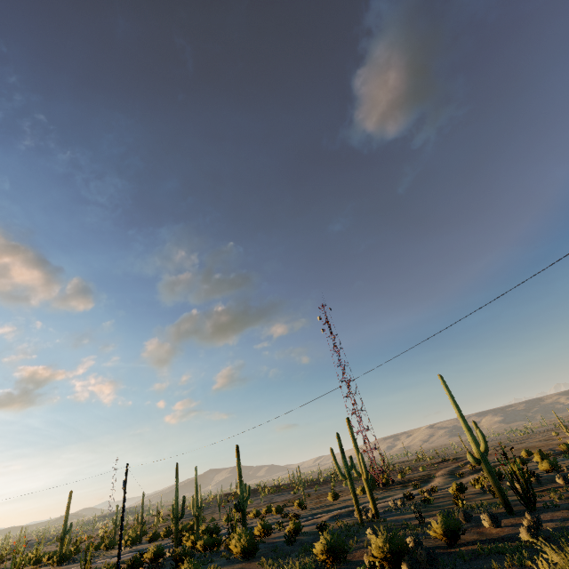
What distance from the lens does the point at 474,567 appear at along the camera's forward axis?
13.1 m

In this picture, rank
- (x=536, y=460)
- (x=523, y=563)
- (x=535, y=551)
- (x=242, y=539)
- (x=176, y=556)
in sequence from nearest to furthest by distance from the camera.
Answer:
(x=523, y=563), (x=535, y=551), (x=242, y=539), (x=176, y=556), (x=536, y=460)

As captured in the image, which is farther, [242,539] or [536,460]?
[536,460]

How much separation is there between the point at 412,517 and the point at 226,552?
1862cm

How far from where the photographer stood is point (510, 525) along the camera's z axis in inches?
736

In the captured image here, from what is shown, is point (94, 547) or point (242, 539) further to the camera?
point (94, 547)

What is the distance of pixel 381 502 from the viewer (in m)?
43.9

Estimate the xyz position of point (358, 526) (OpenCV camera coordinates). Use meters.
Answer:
(6.97, 22.74, 26.70)

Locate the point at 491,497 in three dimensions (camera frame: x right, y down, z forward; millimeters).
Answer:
(21195, 21833, 29172)

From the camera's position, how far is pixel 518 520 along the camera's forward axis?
19.4m

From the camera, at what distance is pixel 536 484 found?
31.4 meters

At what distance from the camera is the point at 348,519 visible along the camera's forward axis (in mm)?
32250

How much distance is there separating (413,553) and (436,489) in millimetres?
34236

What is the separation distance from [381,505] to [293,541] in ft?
60.6

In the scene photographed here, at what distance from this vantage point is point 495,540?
54.4ft

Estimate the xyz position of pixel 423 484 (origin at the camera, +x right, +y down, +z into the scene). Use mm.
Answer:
(29833, 42986, 61000)

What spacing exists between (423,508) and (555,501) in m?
12.7

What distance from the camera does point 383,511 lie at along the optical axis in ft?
106

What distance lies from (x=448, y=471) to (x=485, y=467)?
70.9 meters

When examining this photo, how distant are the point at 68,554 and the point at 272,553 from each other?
169ft

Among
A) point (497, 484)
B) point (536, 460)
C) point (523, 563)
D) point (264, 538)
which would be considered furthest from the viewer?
point (536, 460)

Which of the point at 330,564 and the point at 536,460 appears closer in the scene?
the point at 330,564

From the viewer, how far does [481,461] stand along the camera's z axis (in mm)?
22812
